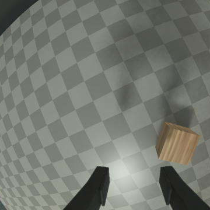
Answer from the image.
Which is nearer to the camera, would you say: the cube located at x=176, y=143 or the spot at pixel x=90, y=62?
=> the cube located at x=176, y=143
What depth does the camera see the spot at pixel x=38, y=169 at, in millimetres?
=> approx. 225 mm
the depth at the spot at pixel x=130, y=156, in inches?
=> approx. 7.1 in
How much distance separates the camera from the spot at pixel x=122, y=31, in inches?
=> approx. 6.7 in
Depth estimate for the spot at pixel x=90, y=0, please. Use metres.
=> approx. 0.179 m
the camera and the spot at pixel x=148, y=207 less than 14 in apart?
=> yep
